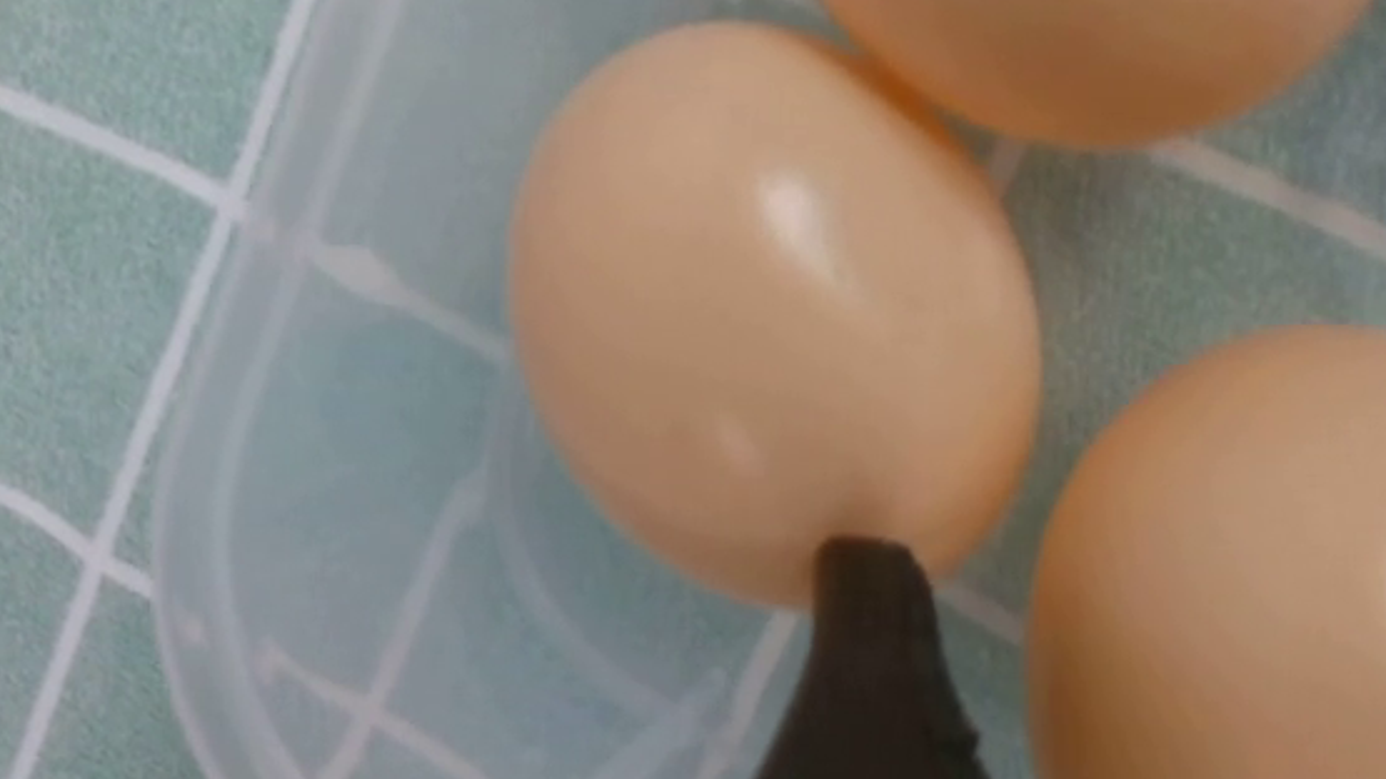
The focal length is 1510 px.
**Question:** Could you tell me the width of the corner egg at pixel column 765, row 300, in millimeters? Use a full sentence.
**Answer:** A grasp on the corner egg at pixel column 765, row 300 requires a jaw opening of about 44 mm.

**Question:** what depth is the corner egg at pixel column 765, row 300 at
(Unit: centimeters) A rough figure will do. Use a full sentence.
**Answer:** The corner egg at pixel column 765, row 300 is at a depth of 12 cm.

